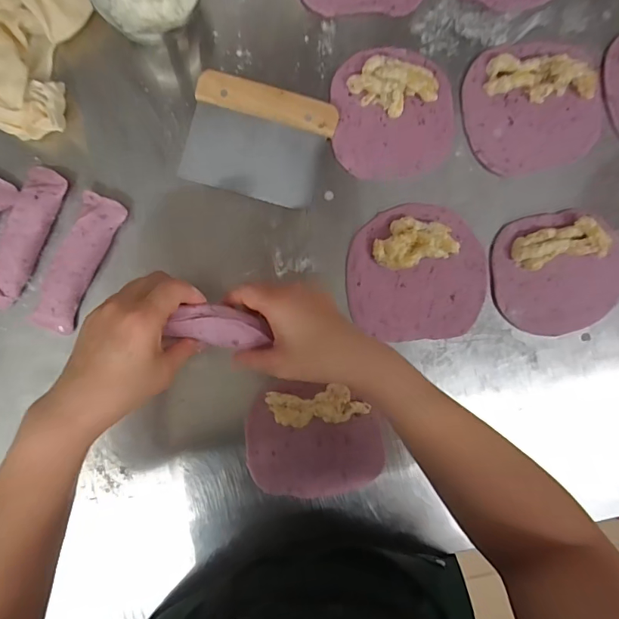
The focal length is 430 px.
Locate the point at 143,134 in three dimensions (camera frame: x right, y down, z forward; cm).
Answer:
(-18.0, -18.7, 44.6)

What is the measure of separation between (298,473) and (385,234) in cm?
27.6

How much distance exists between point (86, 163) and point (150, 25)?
0.155m

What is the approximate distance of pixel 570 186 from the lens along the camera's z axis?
0.506 meters

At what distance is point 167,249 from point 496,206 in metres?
0.369

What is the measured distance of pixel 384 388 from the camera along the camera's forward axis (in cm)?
33.1

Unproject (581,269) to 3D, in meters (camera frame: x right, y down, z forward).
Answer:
(0.288, -0.042, 0.506)

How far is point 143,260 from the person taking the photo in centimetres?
49.1

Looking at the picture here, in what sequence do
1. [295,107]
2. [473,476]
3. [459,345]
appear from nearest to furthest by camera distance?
[473,476] < [295,107] < [459,345]

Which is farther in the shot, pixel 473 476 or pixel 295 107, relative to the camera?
pixel 295 107

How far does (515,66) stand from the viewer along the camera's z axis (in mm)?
474

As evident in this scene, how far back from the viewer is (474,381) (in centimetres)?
50.4

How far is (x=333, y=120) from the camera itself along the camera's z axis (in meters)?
0.454

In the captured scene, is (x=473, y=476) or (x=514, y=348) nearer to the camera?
(x=473, y=476)

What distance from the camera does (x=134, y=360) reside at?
0.938 ft

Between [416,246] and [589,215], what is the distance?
187 mm

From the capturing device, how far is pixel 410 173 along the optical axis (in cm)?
48.0

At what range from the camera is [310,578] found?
398 mm

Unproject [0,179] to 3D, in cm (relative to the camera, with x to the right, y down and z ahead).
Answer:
(-33.0, -13.9, 42.3)

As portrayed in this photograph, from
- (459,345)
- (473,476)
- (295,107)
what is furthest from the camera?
(459,345)

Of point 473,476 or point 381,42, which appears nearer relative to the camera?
point 473,476

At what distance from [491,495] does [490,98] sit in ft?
1.299

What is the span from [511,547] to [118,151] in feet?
1.657
